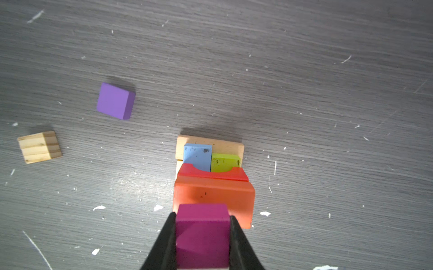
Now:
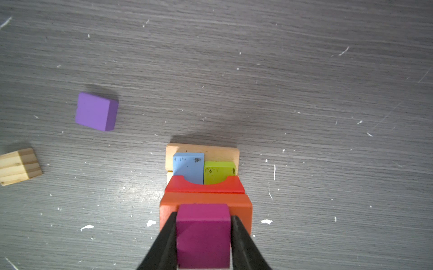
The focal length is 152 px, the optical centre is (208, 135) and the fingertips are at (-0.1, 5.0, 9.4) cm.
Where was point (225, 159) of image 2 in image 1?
[230, 152]
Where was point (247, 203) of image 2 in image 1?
[251, 189]
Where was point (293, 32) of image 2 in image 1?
[300, 39]
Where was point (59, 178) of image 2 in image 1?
[76, 160]
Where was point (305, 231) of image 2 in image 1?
[300, 225]
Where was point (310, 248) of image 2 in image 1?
[304, 241]
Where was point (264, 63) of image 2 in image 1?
[271, 66]
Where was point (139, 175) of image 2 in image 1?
[150, 163]
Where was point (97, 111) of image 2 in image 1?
[117, 100]
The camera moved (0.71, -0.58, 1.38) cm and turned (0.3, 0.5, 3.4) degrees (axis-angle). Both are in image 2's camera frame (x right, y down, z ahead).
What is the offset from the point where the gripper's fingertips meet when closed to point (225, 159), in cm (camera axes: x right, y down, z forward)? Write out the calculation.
In image 1: (230, 152)
Lens distortion: small
With the camera's turn undone = (230, 152) rotated by (-0.3, -0.5, -3.4) degrees = (230, 151)
Parallax in y = 151 - 159 = -8 px, too small to triangulate
Estimated depth ≈ 15.3 cm
Right of the camera ≈ 1.8 cm
Down from the camera ≈ 2.2 cm
From the fingertips = (right, down, depth) - fingertips = (1.8, 2.2, 15.3) - (-0.1, 5.0, 9.4) = (1.9, -2.8, 5.9) cm
Would closing now pinch that exact spot? no
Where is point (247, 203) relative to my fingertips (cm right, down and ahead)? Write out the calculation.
In image 1: (251, 189)
Lens distortion: small
With the camera's turn undone = (251, 189) rotated by (-0.3, -0.5, -3.4) degrees = (253, 187)
Parallax in y = 187 - 203 = -16 px
Pixels from centre = 187 - 135 = 52 px
Depth = (focal length · move down - pixels from centre · move ahead) / parallax = (152 · (-0.58) - 52 · 1.38) / (-16) = (-88.16 - 71.76) / (-16) = -159.92 / (-16) = 10.0 cm
Right of the camera ≈ 2.6 cm
Down from the camera ≈ 4.2 cm
From the fingertips = (right, down, depth) - fingertips = (2.6, 4.2, 10.0) - (-0.1, 5.0, 9.4) = (2.7, -0.8, 0.6) cm
Would closing now pinch that exact spot? maybe
